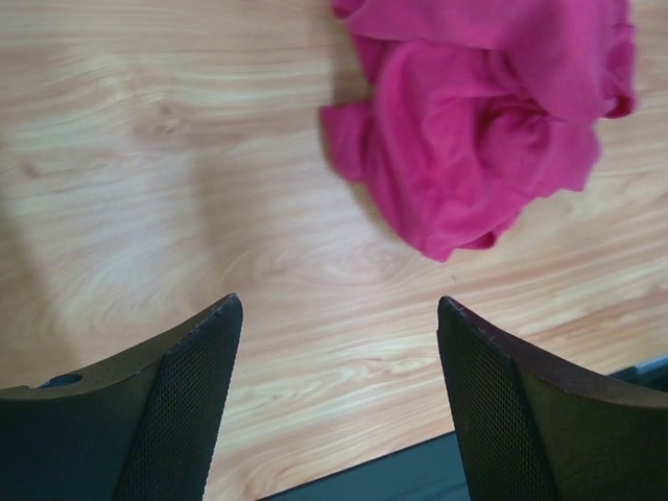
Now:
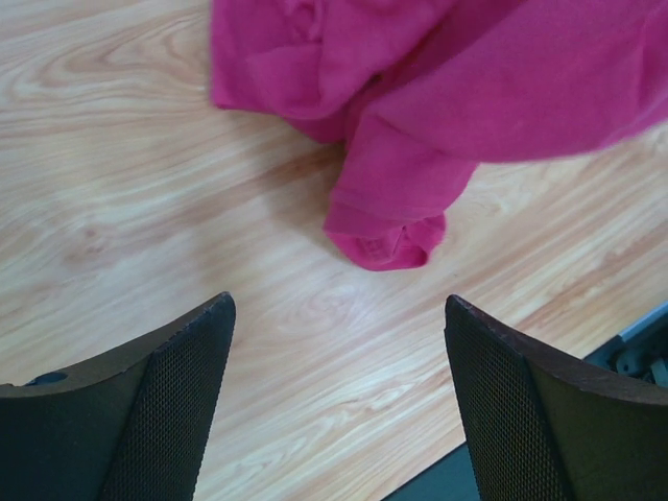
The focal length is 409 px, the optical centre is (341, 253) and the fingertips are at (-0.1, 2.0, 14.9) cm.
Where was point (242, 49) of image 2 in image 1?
out of view
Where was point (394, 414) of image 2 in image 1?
[410, 383]
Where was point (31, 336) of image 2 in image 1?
[78, 203]
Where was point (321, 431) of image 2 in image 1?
[338, 380]
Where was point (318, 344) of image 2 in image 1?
[360, 295]
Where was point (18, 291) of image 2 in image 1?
[77, 150]
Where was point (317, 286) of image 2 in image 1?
[376, 236]
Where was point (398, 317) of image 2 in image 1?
[442, 290]
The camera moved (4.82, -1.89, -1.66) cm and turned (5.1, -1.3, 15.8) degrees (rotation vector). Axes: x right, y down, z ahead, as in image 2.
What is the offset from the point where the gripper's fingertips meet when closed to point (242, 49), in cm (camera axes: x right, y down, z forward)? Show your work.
Match in image 1: out of view, so can't triangulate
Estimated depth: about 26.6 cm
Right of the camera = (x - centre x) * depth / focal length = (242 - 341) * 26.6 / 409 = -6.4 cm
Down from the camera = (y - centre y) * depth / focal length = (49 - 253) * 26.6 / 409 = -13.3 cm
Offset = (right, down, depth) - fingertips = (-6.4, -13.3, 26.6) - (-0.1, 2.0, 14.9) = (-6.3, -15.3, 11.7) cm
Would the fingertips close on that exact spot? no
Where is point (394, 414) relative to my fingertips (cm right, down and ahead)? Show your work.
Match in image 1: (410, 383)
Lens distortion: small
Without the rotation = (410, 383) rotated by (-5.1, 1.3, -15.8) degrees = (461, 398)
Parallax in x = 461 - 394 = 67 px
Pixels from centre = 461 - 341 = 120 px
Depth = (focal length * move right - pixels from centre * move ahead) / parallax = (409 * 4.82 - 120 * (-1.66)) / 67 = (1971.38 - (-199.2)) / 67 = 2170.58 / 67 = 32.4 cm
Right of the camera = (x - centre x) * depth / focal length = (394 - 341) * 32.4 / 409 = 4.2 cm
Down from the camera = (y - centre y) * depth / focal length = (414 - 253) * 32.4 / 409 = 12.8 cm
Offset = (right, down, depth) - fingertips = (4.2, 12.8, 32.4) - (-0.1, 2.0, 14.9) = (4.3, 10.8, 17.5) cm
Would the fingertips close on that exact spot? no
